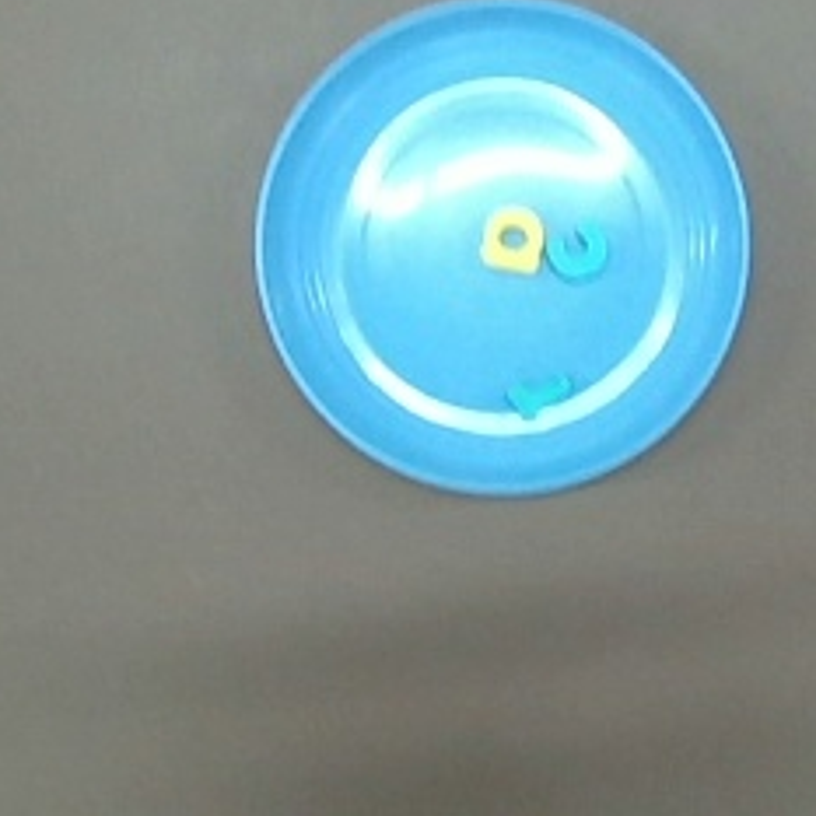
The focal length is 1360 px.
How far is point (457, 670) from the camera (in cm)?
57.7
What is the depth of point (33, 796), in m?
0.579
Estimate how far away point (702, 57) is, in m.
0.562
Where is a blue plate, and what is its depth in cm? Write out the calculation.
Location: (506, 222)
Endpoints: (257, 245), (747, 245)
Size in pixels = 747 - 257 = 490 px
True size ~ 19.7 cm
Distance from the camera = focal length * true size / size in pixels = 1360 * 19.7 / 490 = 54.7 cm
